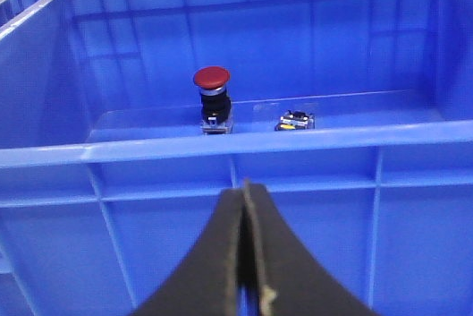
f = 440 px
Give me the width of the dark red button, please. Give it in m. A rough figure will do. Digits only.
0.04
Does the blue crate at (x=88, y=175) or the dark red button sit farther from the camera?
dark red button
